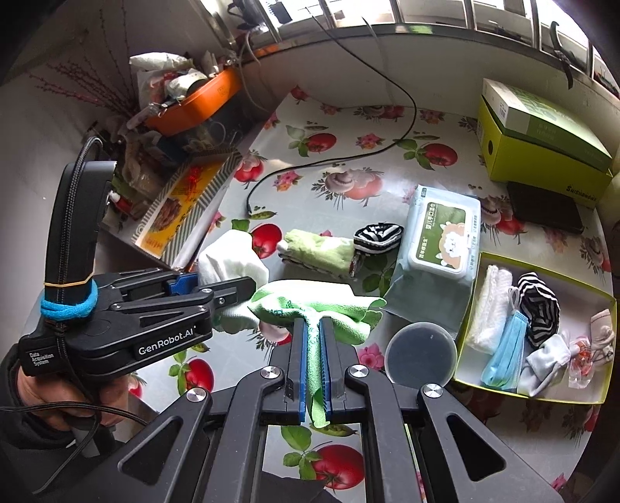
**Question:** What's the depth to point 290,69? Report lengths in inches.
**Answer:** Its depth is about 17.1 inches.

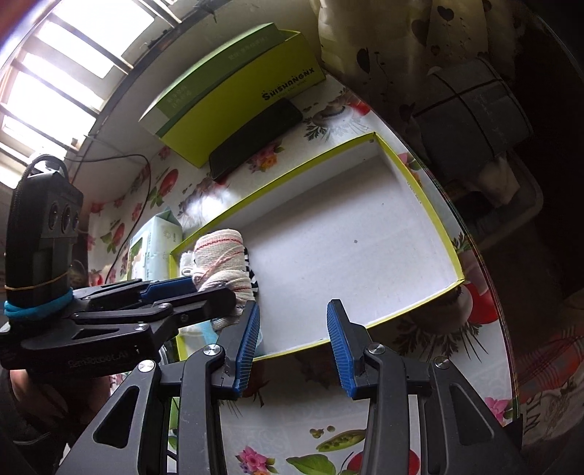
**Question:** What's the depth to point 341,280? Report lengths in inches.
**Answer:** Its depth is about 7.5 inches.

